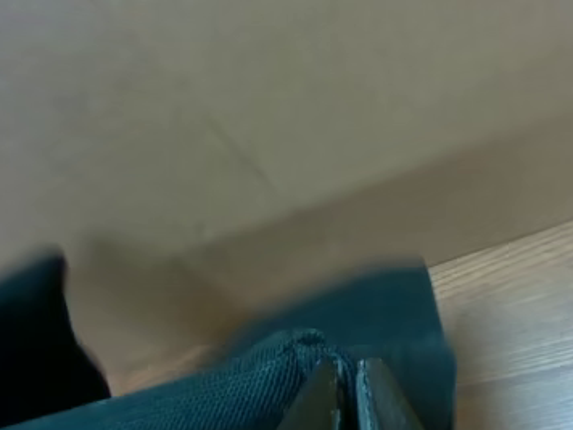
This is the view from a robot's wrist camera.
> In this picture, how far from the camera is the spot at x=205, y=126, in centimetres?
47.1 cm
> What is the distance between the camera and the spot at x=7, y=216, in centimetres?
55.4 cm
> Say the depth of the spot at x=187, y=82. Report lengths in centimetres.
43.4 cm
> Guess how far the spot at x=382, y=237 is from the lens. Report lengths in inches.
24.3 in
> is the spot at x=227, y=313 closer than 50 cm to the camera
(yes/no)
no
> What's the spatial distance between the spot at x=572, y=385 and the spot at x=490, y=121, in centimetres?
28.4 cm
